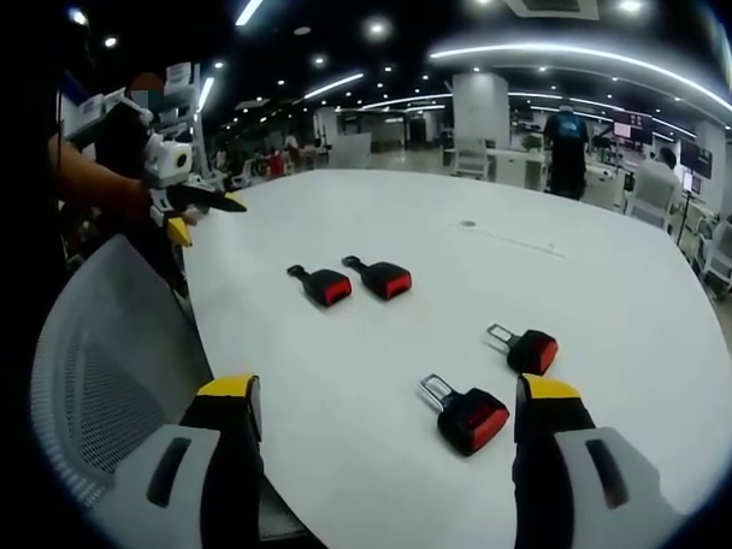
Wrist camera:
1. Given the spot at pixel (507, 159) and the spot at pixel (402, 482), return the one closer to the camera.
The spot at pixel (402, 482)
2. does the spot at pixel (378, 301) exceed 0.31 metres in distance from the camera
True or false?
True
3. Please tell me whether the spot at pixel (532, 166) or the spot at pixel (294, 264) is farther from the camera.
The spot at pixel (532, 166)
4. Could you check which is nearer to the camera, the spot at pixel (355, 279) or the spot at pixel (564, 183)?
The spot at pixel (355, 279)
